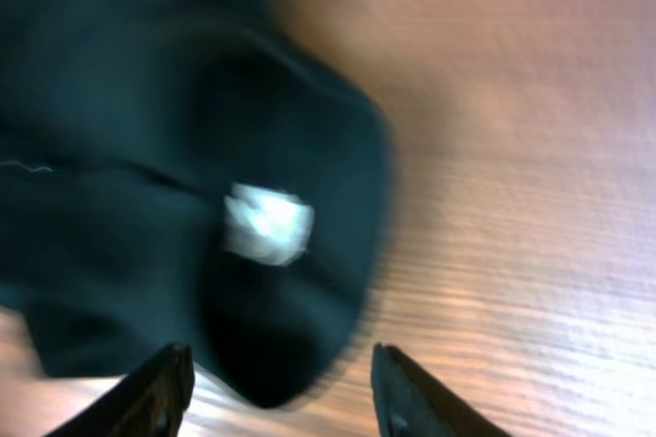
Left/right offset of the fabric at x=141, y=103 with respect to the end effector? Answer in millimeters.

71 mm to the left

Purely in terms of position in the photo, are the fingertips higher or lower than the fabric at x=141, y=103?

lower

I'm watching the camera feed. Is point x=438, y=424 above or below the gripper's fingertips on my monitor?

below

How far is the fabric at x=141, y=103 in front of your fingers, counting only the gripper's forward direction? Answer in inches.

~5.1 in

